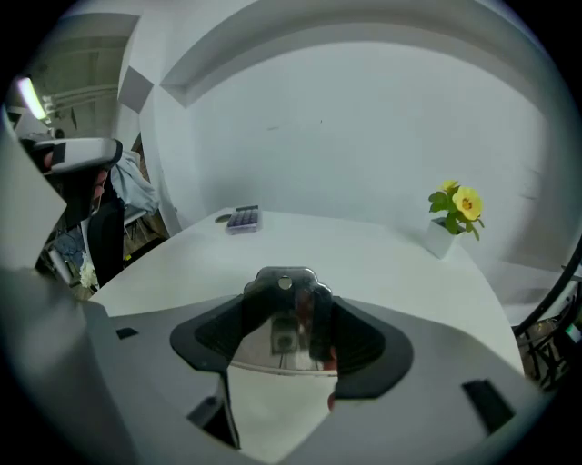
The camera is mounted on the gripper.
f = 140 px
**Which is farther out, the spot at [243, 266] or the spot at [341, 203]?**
the spot at [341, 203]

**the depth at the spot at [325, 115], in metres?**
0.353 metres

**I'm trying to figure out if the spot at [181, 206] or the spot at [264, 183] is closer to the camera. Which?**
the spot at [264, 183]

